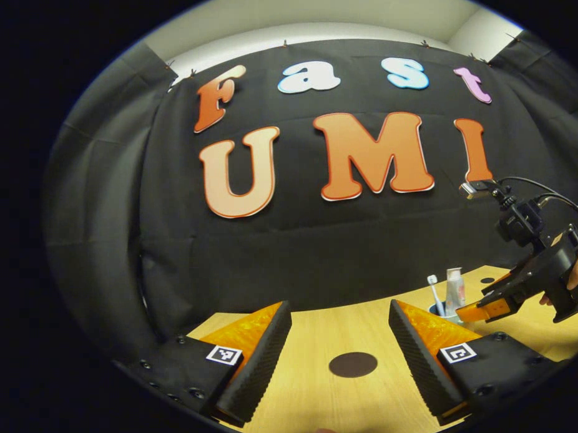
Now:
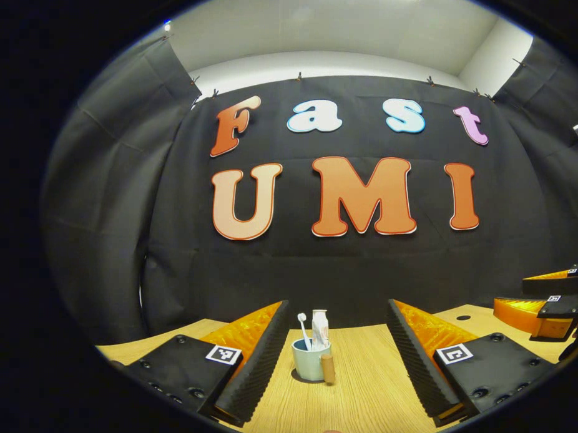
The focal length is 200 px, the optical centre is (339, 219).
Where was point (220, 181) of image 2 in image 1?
[208, 156]
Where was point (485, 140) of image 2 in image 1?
[488, 98]
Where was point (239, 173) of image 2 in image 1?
[229, 144]
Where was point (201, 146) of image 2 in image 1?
[184, 125]
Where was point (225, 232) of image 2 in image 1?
[222, 211]
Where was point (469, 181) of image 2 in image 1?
[479, 136]
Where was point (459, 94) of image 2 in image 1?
[456, 57]
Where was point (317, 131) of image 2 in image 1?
[313, 91]
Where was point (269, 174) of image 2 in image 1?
[264, 139]
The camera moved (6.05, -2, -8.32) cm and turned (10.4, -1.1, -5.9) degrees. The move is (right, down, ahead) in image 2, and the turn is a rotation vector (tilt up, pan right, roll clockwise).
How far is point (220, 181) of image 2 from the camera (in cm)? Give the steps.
Same point in image 1: (208, 156)
Lens distortion: too large to triangulate
Estimated depth ≈ 75.7 cm
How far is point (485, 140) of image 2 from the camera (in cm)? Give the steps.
Same point in image 1: (488, 98)
Lens distortion: too large to triangulate
Estimated depth ≈ 85.9 cm
